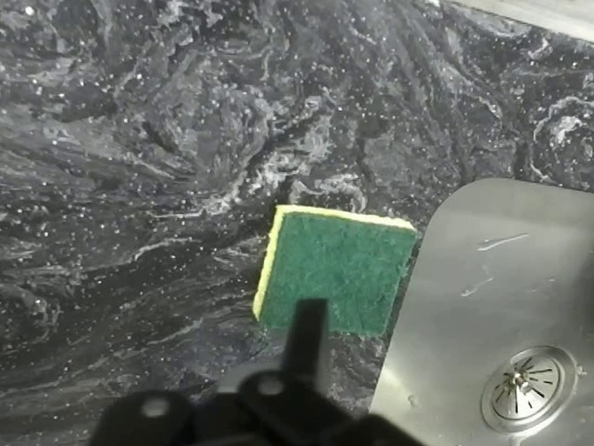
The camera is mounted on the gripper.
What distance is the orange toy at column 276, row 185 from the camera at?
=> This image doesn't seem to have an orange toy in it.
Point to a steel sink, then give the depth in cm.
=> column 460, row 277, 59.5 cm
